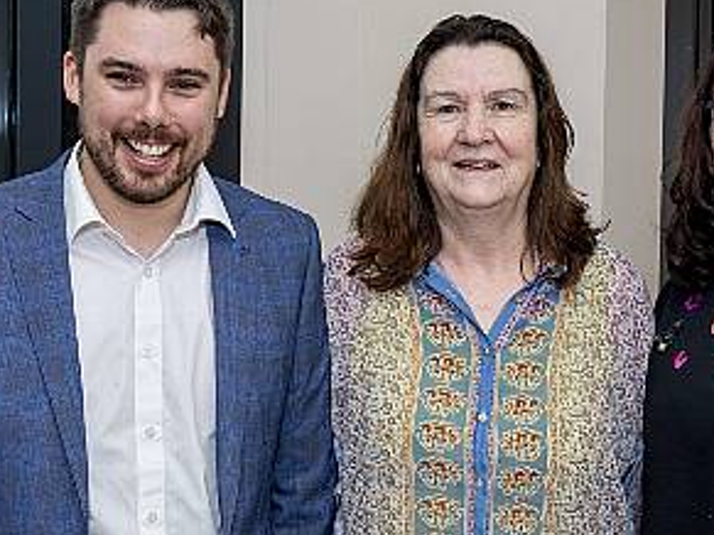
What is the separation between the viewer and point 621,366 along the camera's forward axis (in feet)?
6.44

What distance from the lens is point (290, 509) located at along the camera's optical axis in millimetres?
2004

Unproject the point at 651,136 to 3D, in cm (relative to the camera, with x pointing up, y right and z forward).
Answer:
(44, 98, 484)

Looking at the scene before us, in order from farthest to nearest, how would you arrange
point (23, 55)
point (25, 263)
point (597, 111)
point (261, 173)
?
1. point (597, 111)
2. point (261, 173)
3. point (23, 55)
4. point (25, 263)

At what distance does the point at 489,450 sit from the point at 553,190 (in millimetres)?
397

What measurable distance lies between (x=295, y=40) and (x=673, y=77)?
6.53 ft

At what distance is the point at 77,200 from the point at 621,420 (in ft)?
2.61

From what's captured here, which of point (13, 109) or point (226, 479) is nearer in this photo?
point (226, 479)

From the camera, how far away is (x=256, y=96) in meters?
3.73

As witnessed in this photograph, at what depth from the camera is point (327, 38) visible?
3.96 metres

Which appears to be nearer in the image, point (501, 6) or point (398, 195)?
point (398, 195)

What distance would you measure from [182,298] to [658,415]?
2.15 feet

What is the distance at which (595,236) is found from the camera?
2.06m

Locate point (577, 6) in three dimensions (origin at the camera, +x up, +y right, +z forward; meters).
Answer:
(0.80, 0.68, 4.47)

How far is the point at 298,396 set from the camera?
1.97 m

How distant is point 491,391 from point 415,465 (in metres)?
0.14

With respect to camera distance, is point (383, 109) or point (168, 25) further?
point (383, 109)

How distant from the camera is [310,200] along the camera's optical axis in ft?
13.0

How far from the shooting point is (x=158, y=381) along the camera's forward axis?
182cm

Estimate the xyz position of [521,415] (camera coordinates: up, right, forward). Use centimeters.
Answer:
(-20, 22, 190)

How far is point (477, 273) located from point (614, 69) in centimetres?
267

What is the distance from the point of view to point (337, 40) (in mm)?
3992

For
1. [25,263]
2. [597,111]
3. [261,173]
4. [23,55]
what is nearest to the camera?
[25,263]
